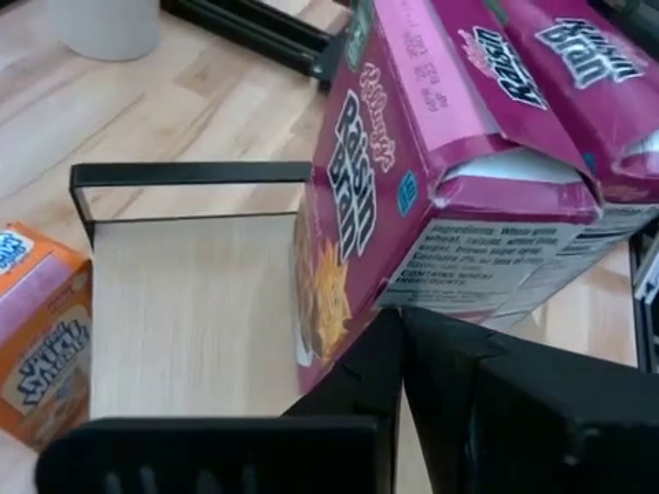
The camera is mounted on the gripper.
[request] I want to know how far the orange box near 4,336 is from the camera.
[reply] 18.6 centimeters
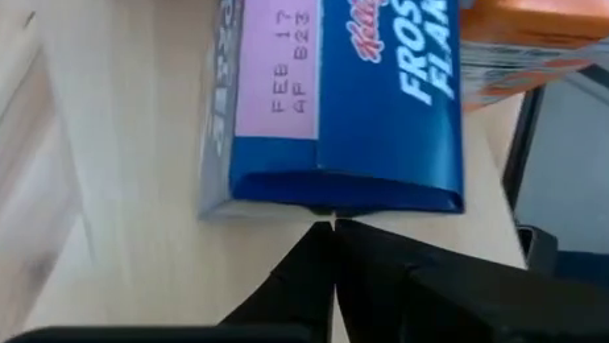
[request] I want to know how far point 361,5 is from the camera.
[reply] 7.6 centimeters
